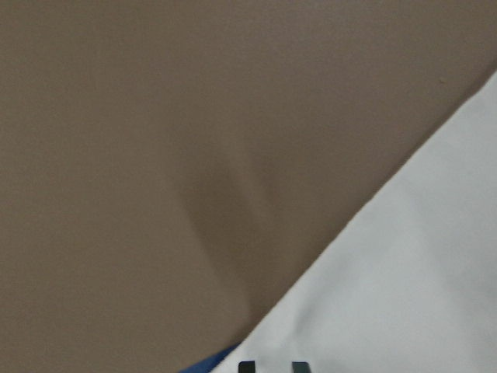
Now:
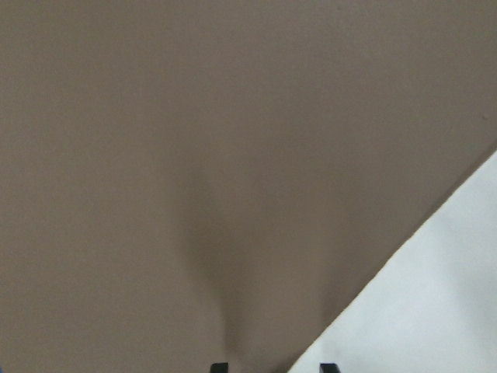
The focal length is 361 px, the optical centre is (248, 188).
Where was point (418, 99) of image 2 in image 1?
[375, 63]
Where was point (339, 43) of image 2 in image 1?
[294, 9]
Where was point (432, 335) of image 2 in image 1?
[393, 297]
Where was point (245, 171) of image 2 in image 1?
[201, 135]
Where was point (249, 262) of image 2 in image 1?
[207, 225]
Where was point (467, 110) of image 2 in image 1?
[424, 74]
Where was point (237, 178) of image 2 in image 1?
[193, 142]
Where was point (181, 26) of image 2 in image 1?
out of view
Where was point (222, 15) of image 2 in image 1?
out of view
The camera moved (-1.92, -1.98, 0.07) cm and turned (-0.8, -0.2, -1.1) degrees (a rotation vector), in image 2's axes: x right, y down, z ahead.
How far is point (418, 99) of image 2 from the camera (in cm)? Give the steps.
In image 1: (375, 63)
Lens distortion: small
Corrected for the turn = (375, 63) rotated by (0.8, 0.2, 1.1) degrees = (379, 60)
Shift in x = 379 - 418 = -39 px
Pixels from centre = 379 - 248 = 131 px
Depth = (focal length · move right - pixels from centre · move ahead) / shift = (361 · (-1.92) - 131 · 0.07) / (-39) = (-693.12 - 9.17) / (-39) = -702.29 / (-39) = 18.0 cm
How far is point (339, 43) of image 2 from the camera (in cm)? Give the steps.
In image 1: (294, 9)
Lens distortion: small
Corrected for the turn = (294, 9) rotated by (0.8, 0.2, 1.1) degrees = (299, 4)
Shift in x = 299 - 339 = -40 px
Pixels from centre = 299 - 248 = 51 px
Depth = (focal length · move right - pixels from centre · move ahead) / shift = (361 · (-1.92) - 51 · 0.07) / (-40) = (-693.12 - 3.57) / (-40) = -696.69 / (-40) = 17.4 cm
